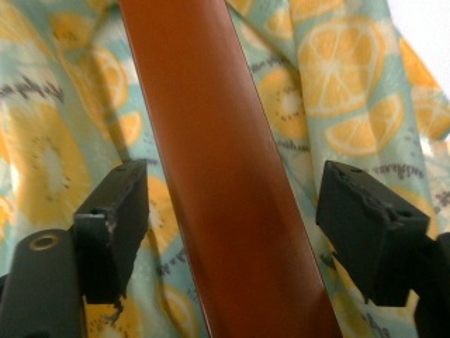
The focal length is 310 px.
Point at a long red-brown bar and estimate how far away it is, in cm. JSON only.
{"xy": [222, 175], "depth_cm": 11.2}
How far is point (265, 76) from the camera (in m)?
0.197
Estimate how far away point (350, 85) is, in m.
0.138
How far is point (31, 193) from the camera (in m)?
0.095
